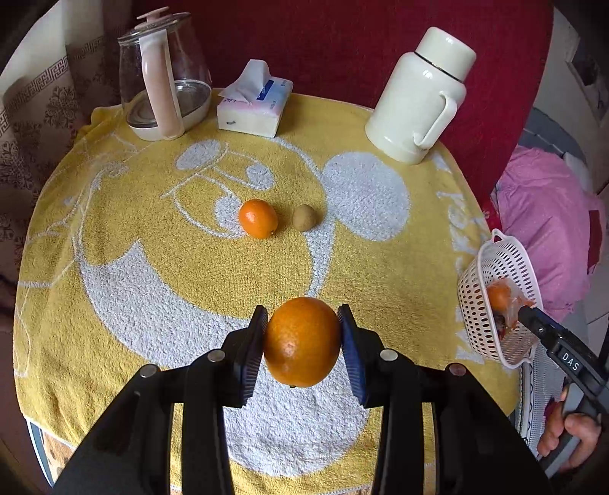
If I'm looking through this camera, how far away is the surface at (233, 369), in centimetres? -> 7.1 centimetres
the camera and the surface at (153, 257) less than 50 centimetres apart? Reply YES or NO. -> YES
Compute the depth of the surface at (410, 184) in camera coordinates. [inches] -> 13.2 inches
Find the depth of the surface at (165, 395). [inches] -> 2.4 inches
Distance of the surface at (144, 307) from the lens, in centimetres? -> 19.1 centimetres
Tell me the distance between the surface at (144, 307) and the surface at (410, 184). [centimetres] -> 39.5 centimetres
